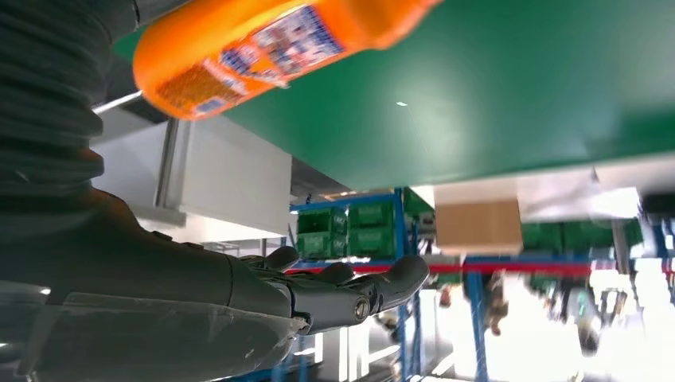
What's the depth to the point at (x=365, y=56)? 13.3 in
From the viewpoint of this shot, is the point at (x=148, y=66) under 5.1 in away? nope
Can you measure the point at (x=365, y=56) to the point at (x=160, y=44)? 7.2 in
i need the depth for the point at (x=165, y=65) 10.5 in
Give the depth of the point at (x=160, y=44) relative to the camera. 10.2 in
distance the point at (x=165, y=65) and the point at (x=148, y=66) 0.6 in
